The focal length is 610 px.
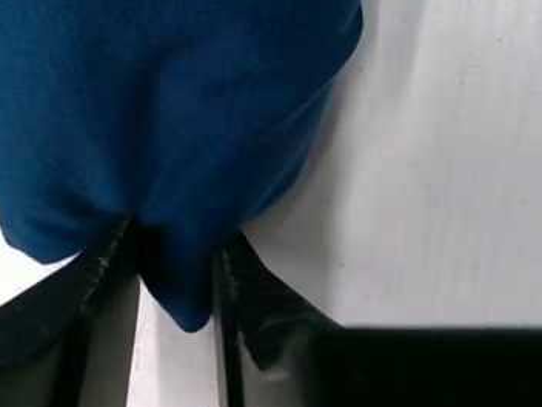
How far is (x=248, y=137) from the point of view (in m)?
0.117

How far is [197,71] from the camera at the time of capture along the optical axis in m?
0.110

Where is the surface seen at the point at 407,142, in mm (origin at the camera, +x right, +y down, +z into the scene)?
(29, -13, 136)

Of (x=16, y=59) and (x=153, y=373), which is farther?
(x=153, y=373)

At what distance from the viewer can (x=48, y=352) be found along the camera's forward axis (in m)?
0.069

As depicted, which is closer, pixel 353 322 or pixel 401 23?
pixel 401 23

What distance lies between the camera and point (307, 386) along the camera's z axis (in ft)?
0.127

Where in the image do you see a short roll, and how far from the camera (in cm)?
(163, 20), 10.4 cm

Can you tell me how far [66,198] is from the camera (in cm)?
12.5

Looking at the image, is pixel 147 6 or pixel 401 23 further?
pixel 401 23

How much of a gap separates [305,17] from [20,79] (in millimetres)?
54

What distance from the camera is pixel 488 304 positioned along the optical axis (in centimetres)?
14.9

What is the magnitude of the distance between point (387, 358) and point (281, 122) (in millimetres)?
85

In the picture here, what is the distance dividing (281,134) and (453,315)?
0.065 metres

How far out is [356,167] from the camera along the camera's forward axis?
14.0cm

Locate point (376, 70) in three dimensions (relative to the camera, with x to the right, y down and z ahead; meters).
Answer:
(0.022, -0.028, 0.130)

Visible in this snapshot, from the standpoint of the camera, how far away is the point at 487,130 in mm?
133
